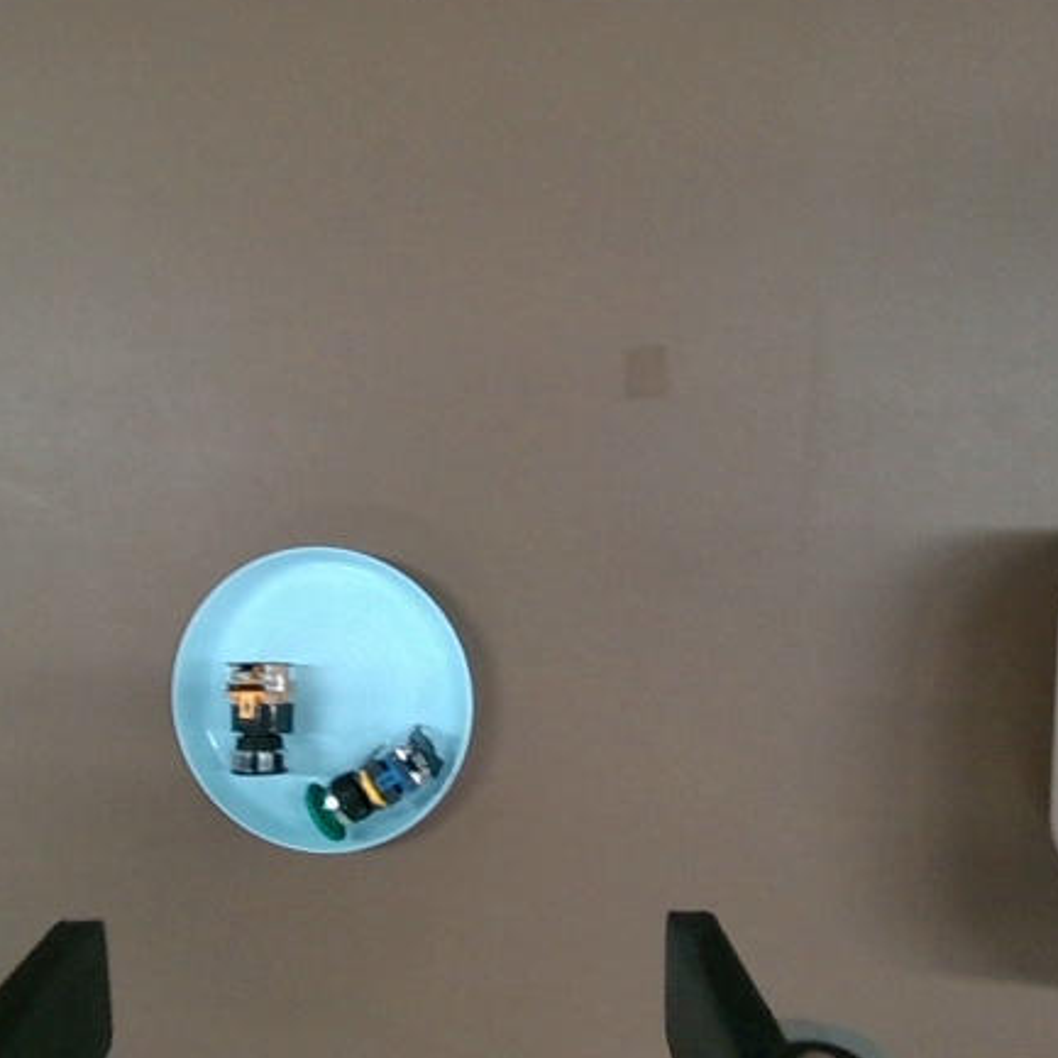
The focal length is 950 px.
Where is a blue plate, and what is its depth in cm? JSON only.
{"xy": [372, 643], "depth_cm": 57.5}
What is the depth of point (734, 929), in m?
0.55
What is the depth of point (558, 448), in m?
0.55
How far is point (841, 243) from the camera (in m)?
0.53
